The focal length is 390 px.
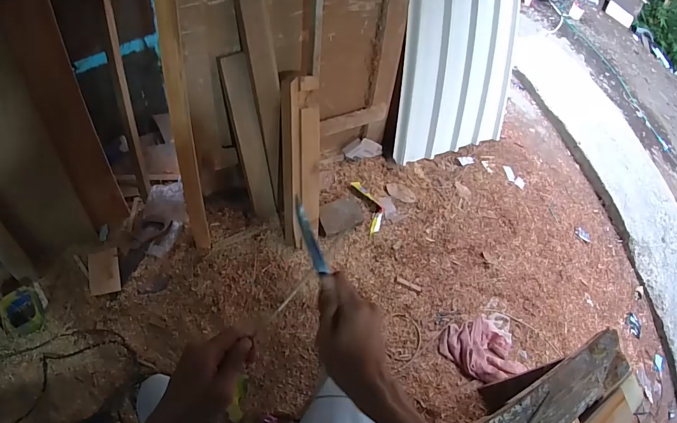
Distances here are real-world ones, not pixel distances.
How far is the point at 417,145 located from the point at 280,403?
1165 millimetres

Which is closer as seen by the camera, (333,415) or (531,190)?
(333,415)

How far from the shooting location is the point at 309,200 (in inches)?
48.89

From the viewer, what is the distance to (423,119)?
5.258ft

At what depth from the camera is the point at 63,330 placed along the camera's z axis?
91.6 cm

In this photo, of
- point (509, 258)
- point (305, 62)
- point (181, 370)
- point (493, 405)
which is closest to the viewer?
point (181, 370)

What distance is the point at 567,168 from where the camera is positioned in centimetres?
203.0

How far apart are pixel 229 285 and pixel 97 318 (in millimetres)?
431

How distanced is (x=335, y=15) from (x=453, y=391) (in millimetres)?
1252

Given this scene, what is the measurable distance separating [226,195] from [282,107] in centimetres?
41.5

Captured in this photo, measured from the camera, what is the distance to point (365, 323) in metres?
0.35

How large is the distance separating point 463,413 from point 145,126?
1.61 meters

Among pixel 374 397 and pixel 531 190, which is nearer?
pixel 374 397

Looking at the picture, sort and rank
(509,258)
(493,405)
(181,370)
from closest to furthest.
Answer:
(181,370) → (493,405) → (509,258)

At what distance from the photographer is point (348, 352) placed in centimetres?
34.3

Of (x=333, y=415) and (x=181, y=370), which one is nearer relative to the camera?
(x=181, y=370)

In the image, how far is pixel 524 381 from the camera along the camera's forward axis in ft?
2.85

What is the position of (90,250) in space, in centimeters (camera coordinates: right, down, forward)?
(-82.5, 12.3, 111.9)

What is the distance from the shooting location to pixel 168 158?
1386 millimetres

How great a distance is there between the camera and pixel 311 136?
1173mm

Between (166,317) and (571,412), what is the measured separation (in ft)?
3.72

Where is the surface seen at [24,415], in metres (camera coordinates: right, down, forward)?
(-0.874, 0.587, 0.732)

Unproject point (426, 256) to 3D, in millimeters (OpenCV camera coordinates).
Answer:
(326, 160, 1411)
